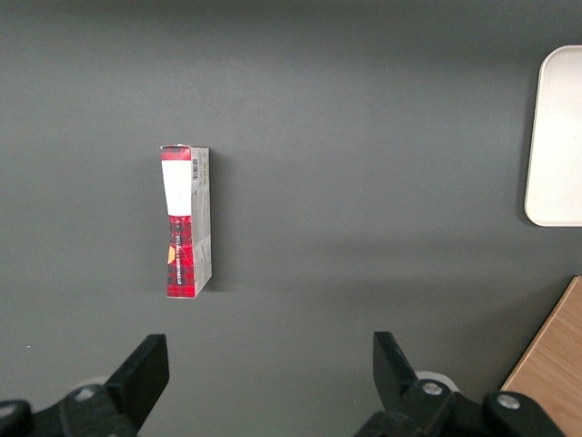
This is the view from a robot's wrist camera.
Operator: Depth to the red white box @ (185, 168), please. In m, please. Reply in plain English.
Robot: Somewhere near 0.446 meters.
